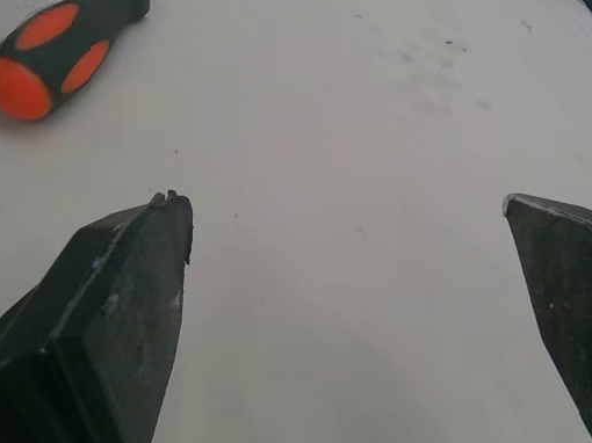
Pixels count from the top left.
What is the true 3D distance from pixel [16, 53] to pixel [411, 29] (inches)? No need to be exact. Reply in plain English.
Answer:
The straight-line distance between pixel [16, 53] and pixel [411, 29] is 9 in.
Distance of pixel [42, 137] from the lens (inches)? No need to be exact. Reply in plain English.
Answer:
Pixel [42, 137] has a depth from the camera of 7 in.
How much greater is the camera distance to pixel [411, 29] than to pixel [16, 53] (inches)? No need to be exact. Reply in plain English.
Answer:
Along the viewing axis, pixel [411, 29] lies beyond pixel [16, 53] by 5 in.
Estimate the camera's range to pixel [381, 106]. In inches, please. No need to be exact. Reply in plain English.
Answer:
In this image, the depth of pixel [381, 106] is roughly 9 in.
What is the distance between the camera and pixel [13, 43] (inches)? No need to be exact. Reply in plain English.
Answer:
Pixel [13, 43] has a depth from the camera of 6 in.
